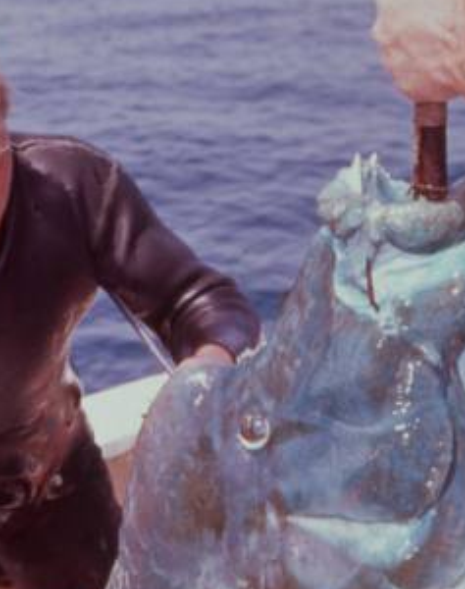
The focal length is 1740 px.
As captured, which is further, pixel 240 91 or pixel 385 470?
pixel 240 91

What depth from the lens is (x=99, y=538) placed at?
3.27m

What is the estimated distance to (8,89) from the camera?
2.91 metres

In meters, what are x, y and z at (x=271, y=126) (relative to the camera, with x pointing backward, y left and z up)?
(-3.16, -0.07, 0.30)

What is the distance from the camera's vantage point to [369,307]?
2.45 meters

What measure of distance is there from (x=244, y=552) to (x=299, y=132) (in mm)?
854

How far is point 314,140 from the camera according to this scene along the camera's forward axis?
310 centimetres

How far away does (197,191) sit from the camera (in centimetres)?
317

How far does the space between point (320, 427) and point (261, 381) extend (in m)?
0.11

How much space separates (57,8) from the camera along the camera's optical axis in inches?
125

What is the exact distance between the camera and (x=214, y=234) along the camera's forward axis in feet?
10.4

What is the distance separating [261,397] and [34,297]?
1.96 feet

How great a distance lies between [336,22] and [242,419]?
91 centimetres

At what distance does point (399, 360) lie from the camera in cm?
245

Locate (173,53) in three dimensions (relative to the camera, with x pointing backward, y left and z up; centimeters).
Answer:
(-324, 11, 44)

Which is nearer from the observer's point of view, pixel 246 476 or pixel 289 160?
pixel 246 476

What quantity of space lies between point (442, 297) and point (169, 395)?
480 mm

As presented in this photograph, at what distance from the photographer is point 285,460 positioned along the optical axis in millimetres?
2546

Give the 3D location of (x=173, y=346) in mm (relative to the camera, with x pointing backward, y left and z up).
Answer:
(-2980, 100, -89)

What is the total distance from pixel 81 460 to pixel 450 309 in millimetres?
1071
